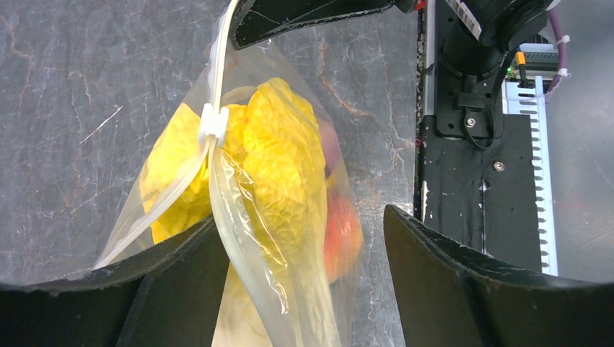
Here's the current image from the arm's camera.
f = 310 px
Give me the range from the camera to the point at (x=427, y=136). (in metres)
Along the camera's viewing axis, the point at (x=427, y=136) is 0.35 metres out.
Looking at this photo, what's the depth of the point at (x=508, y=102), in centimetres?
The point at (x=508, y=102) sits 35 centimetres from the camera.
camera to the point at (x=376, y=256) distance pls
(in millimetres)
The point at (x=376, y=256) appears at a camera distance of 320 millimetres.
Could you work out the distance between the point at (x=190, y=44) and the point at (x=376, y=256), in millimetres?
The distance from the point at (x=190, y=44) to the point at (x=376, y=256) is 358 millimetres.
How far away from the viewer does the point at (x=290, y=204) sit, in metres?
The distance between the lens and the point at (x=290, y=204) is 0.13 metres.
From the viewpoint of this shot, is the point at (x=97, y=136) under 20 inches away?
Yep.
